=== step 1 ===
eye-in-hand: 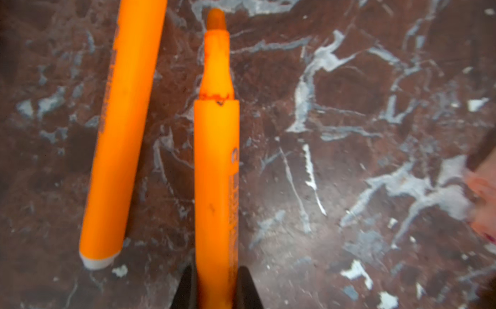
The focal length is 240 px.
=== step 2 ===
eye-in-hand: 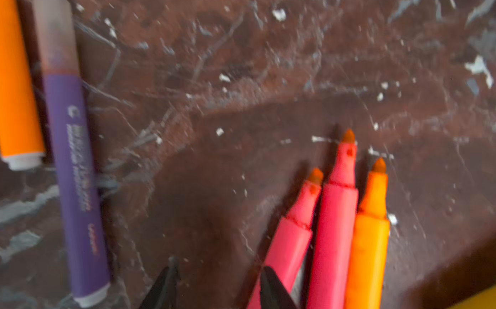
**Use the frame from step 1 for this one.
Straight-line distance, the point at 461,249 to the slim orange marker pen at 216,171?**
approximately 13.1 cm

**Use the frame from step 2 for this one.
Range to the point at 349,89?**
approximately 13.0 cm

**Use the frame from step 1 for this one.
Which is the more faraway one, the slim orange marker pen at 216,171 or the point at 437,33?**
the point at 437,33

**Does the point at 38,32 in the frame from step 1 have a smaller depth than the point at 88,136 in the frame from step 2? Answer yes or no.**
yes

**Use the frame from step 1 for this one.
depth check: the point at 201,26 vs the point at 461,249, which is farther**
the point at 461,249

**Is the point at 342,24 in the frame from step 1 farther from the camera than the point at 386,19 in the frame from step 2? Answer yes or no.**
no

